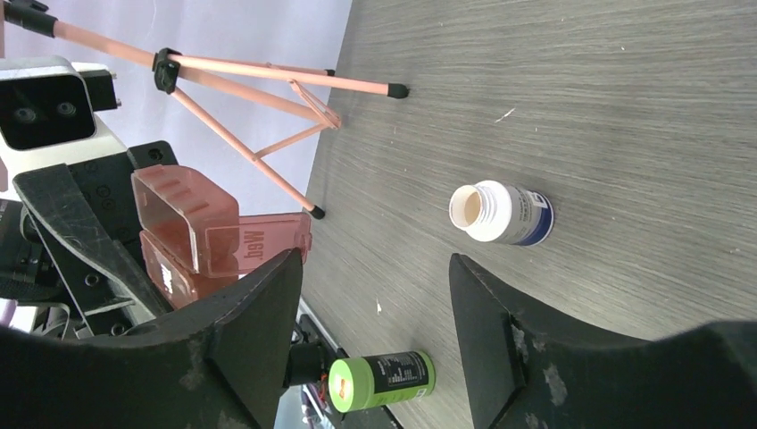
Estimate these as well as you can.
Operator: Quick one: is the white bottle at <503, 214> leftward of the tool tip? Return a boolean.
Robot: false
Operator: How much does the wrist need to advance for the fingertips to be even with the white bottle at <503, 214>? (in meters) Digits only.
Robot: 0.107
